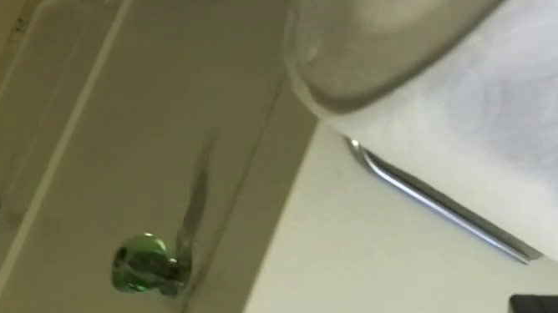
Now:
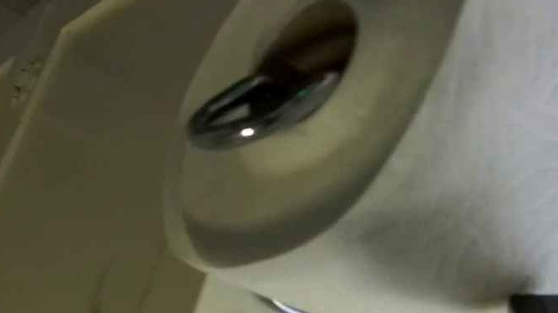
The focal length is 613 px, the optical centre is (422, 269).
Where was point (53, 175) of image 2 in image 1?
[152, 63]
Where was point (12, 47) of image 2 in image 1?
out of view
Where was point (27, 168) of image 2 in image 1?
[123, 59]
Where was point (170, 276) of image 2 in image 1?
[278, 136]
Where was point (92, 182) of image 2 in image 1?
[193, 65]
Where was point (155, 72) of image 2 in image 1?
out of view
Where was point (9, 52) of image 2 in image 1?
out of view
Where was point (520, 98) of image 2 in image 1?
out of view
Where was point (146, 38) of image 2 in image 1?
out of view
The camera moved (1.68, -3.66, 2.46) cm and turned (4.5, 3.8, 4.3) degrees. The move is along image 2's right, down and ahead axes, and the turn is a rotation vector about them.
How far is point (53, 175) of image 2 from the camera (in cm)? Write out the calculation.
Match in image 1: (152, 63)
Lens distortion: small
Without the rotation = (152, 63) rotated by (-4.5, -3.8, -4.3) degrees = (95, 132)
Disparity in y = 132 − 175 = -43 px
Pixels from centre = 132 − 269 = -137 px
Depth = (focal length × move down − pixels from centre × move ahead) / disparity = (613 × (-3.66) − (-137) × 2.46) / (-43) = (-2243.58 − (-337.02)) / (-43) = -1906.56 / (-43) = 44.3 cm
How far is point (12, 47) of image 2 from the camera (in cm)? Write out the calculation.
Match in image 1: out of view, so can't triangulate
Depth ≈ 69.4 cm
